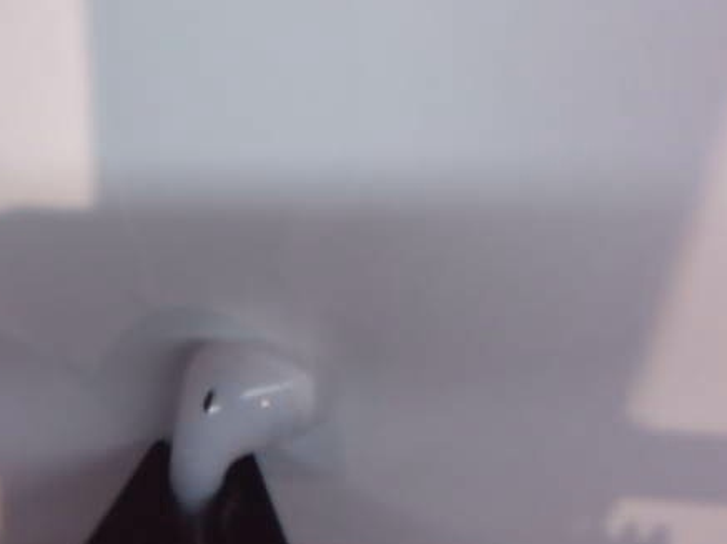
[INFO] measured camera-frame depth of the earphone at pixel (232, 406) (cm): 9.0
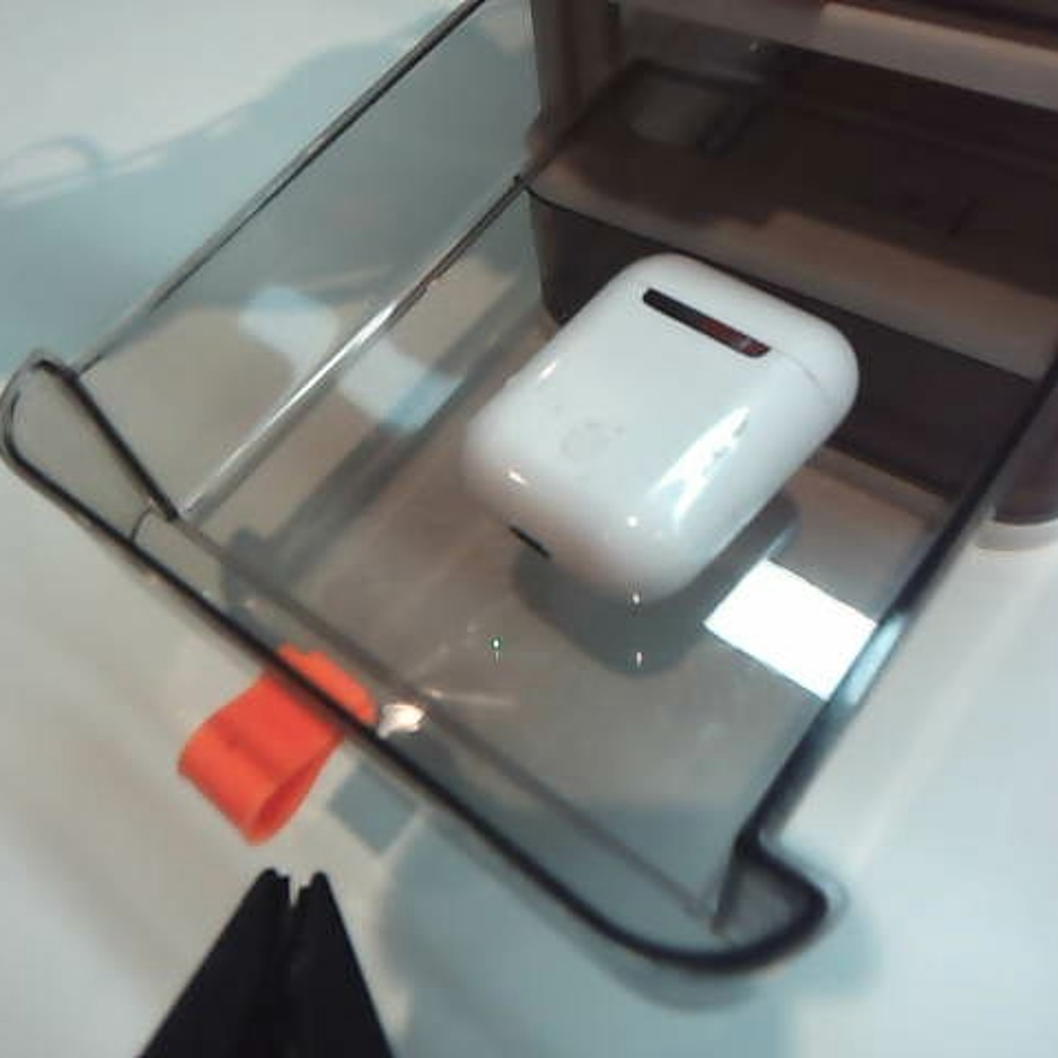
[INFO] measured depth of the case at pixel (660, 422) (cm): 14.4
